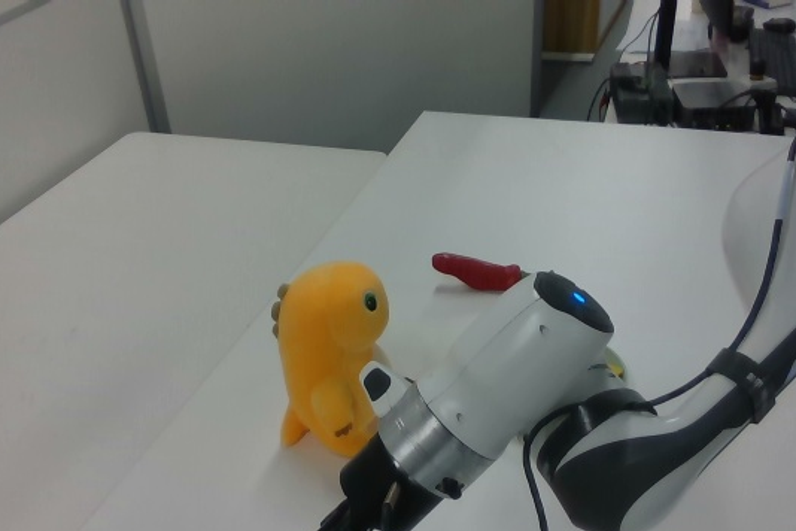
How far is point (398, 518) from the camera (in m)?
0.690
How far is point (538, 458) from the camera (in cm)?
71.5
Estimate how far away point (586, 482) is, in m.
0.665
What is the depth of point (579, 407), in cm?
68.4
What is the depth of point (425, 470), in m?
0.667
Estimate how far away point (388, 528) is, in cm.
69.4
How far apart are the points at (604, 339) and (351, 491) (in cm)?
22.1
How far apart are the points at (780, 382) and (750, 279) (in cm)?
8.1
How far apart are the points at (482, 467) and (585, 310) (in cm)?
13.8
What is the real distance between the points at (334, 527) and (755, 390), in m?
0.328
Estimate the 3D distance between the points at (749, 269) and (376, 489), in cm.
33.0
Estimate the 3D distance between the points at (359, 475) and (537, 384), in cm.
15.5
